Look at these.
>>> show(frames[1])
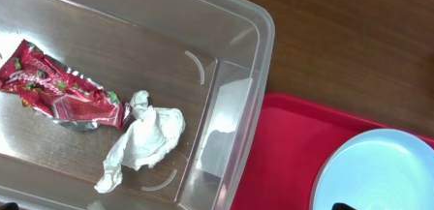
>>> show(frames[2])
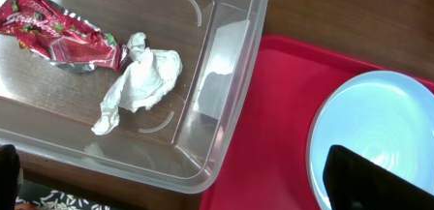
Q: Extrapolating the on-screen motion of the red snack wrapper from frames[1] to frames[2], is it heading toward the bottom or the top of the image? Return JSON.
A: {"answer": "the top"}
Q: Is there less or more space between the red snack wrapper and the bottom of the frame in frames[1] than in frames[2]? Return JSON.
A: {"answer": "less"}
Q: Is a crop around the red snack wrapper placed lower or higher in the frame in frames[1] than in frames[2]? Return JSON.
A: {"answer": "lower"}
